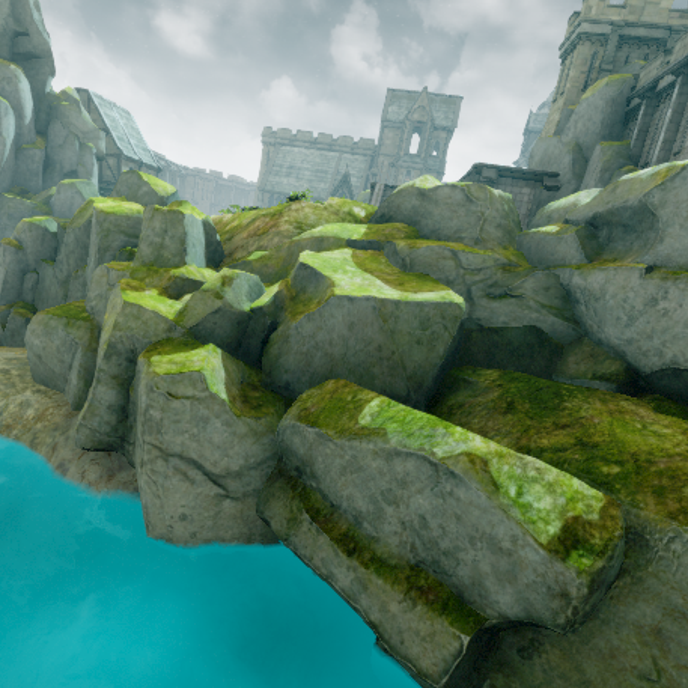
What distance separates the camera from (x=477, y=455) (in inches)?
311

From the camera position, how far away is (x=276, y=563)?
11501mm

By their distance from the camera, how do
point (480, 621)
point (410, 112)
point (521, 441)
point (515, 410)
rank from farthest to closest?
point (410, 112)
point (515, 410)
point (521, 441)
point (480, 621)

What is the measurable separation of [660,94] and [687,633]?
85.2 ft

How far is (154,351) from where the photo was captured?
448 inches

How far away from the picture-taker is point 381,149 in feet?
225

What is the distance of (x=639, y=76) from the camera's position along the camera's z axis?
28.6m

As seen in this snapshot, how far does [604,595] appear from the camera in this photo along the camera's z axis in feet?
23.1

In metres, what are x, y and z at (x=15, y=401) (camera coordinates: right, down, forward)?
(-10.74, 1.87, 14.73)

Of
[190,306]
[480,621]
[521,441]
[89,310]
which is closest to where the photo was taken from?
[480,621]

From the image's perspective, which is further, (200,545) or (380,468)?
(200,545)

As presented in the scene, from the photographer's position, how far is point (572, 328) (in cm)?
1369

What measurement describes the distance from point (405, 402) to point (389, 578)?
412 cm

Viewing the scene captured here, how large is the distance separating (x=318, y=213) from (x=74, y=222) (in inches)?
424

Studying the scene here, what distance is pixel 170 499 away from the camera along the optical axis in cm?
1050

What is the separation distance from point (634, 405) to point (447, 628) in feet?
20.7

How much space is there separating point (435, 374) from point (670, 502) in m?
5.01

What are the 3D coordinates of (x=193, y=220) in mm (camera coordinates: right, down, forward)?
(-4968, -4000, 15625)

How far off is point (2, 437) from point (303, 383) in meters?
9.91

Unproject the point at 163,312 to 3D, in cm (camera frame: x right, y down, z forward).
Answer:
(-481, -82, 1242)

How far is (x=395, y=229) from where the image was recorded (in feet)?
55.5

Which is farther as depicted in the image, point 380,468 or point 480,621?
point 380,468

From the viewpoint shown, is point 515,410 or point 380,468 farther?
point 515,410
